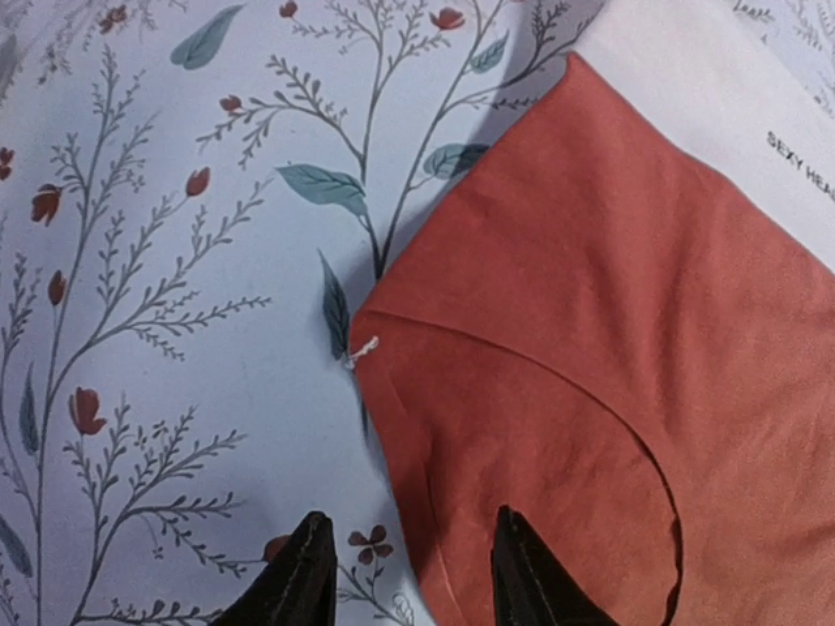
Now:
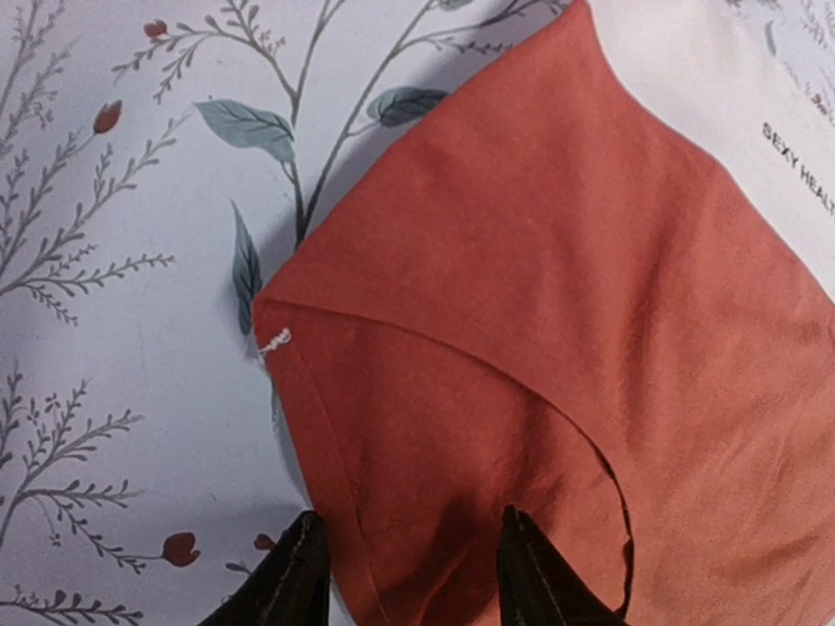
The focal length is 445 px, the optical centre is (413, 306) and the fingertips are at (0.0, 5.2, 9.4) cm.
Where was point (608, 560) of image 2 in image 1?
[656, 536]
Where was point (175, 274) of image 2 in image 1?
[272, 312]
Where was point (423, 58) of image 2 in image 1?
[464, 117]
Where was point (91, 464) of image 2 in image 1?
[198, 481]
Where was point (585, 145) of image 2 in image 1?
[607, 176]
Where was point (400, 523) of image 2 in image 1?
[467, 502]
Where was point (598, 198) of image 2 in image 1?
[622, 220]
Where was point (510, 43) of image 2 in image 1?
[535, 97]
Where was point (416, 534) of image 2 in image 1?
[481, 513]
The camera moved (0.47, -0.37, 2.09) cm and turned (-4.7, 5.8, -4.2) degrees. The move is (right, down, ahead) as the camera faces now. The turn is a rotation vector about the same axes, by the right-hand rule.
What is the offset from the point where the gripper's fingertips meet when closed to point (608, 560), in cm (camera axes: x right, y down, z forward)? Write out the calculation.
Match in image 1: (656, 536)
Lens distortion: too large to triangulate
Estimated depth ≈ 10.7 cm
Right of the camera ≈ 5.7 cm
Down from the camera ≈ 7.4 cm
From the fingertips = (right, down, depth) - fingertips = (5.7, 7.4, 10.7) - (0.0, 5.2, 9.4) = (5.7, 2.2, 1.3) cm
Between the fingers? no
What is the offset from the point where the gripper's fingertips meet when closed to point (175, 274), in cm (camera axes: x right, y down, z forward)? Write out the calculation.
Match in image 1: (272, 312)
Lens distortion: too large to triangulate
Estimated depth ≈ 9.1 cm
Right of the camera ≈ -5.4 cm
Down from the camera ≈ -0.7 cm
From the fingertips = (right, down, depth) - fingertips = (-5.4, -0.7, 9.1) - (0.0, 5.2, 9.4) = (-5.4, -5.9, -0.3) cm
Between the fingers? no
